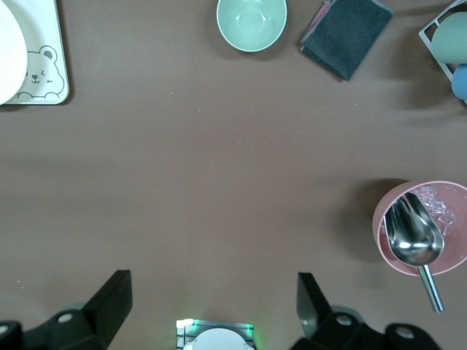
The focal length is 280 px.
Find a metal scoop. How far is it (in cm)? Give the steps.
Location: (416, 238)
Edges: (406, 264), (443, 239)
Apparent span = sqrt((443 - 406)^2 + (264 - 239)^2) = 45 px
Real span: about 8.3 cm
Distance = focal length * real span / apparent span = 280 * 8.3 / 45 = 51.6 cm
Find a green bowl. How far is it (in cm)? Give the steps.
Location: (250, 25)
Edges: (218, 25), (284, 25)
Apparent span = 284 - 218 = 66 px
Real span: about 11.9 cm
Distance = focal length * real span / apparent span = 280 * 11.9 / 66 = 50.5 cm
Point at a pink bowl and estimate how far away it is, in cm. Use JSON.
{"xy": [449, 192], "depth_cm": 56.9}
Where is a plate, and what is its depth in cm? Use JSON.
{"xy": [13, 51], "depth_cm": 55.6}
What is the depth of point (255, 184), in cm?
61.7
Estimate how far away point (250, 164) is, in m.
0.606
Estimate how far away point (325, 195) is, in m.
0.619
